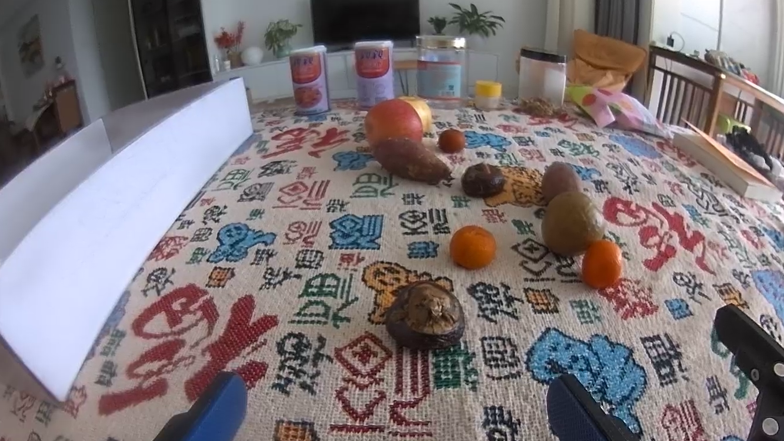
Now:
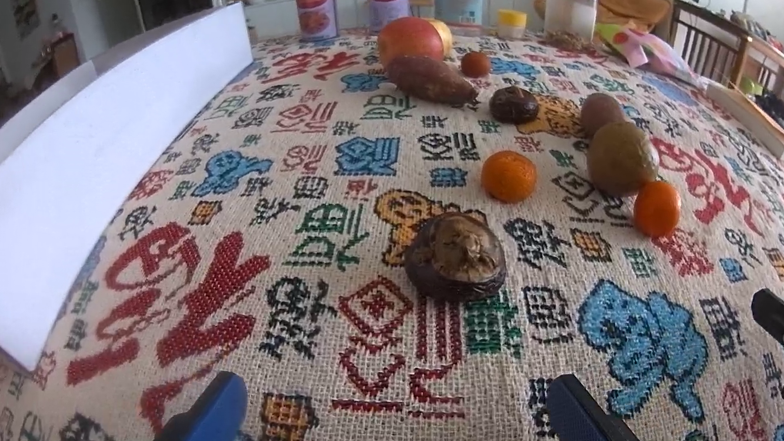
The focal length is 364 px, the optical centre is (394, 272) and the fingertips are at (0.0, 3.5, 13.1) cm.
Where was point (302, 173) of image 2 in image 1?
[301, 246]
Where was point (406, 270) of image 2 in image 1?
[386, 327]
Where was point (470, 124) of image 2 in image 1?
[444, 200]
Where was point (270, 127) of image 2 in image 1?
[272, 202]
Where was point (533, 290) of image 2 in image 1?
[489, 339]
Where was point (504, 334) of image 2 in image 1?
[464, 374]
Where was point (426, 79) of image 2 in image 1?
[407, 160]
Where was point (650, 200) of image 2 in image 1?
[594, 258]
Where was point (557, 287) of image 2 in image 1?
[509, 336]
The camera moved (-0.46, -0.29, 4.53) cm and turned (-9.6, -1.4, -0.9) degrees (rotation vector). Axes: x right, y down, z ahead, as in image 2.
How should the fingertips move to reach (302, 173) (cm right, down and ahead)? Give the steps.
Match in image 1: (301, 246)
Lens distortion: small
Corrected for the turn = (301, 246) rotated by (9.6, 1.4, 0.9) degrees = (309, 182)
Shift in y = 182 - 173 = 9 px, too small to triangulate
Depth by eye ≈ 22.5 cm
Right of the camera ≈ -6.0 cm
Down from the camera ≈ -6.5 cm
Offset = (right, down, depth) - fingertips = (-6.0, -6.5, 22.5) - (0.0, 3.5, 13.1) = (-6.0, -10.0, 9.4) cm
Would the fingertips close on that exact spot? no
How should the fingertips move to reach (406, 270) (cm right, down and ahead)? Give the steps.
Match in image 1: (386, 327)
Lens distortion: small
Corrected for the turn = (386, 327) rotated by (9.6, 1.4, 0.9) degrees = (395, 266)
Shift in x = 395 - 406 = -11 px
Pixels from centre = 395 - 394 = 1 px
Depth = (focal length × move right - pixels from centre × move ahead) / shift = (364 × (-0.46) - 1 × 4.53) / (-11) = (-167.44 - 4.53) / (-11) = -171.97 / (-11) = 15.6 cm
Right of the camera = (x - centre x) × depth / focal length = (406 - 394) × 15.6 / 364 = 0.5 cm
Down from the camera = (y - centre y) × depth / focal length = (270 - 272) × 15.6 / 364 = -0.1 cm
Offset = (right, down, depth) - fingertips = (0.5, -0.1, 15.6) - (0.0, 3.5, 13.1) = (0.5, -3.6, 2.5) cm
Would the fingertips close on that exact spot? no
